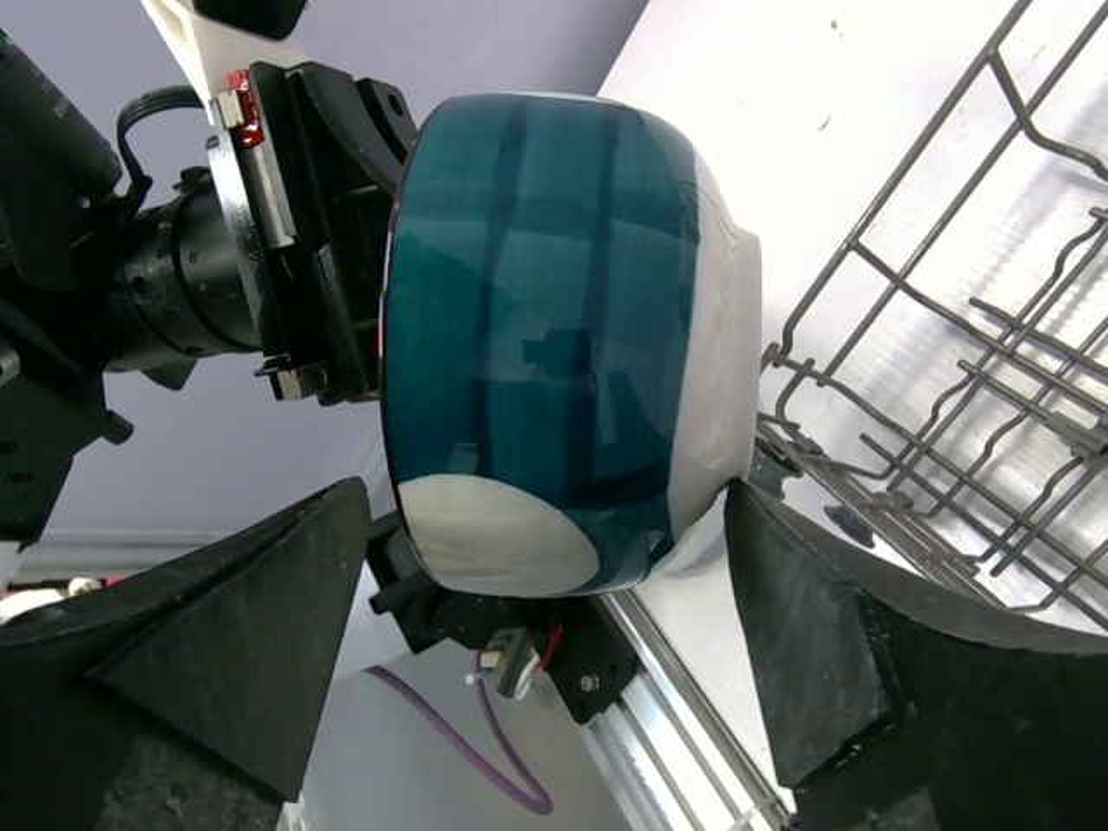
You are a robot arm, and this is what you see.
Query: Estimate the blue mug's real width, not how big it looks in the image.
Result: 7.3 cm.
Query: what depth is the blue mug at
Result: 11.2 cm.
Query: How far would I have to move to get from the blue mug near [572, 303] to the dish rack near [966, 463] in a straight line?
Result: 29.0 cm.
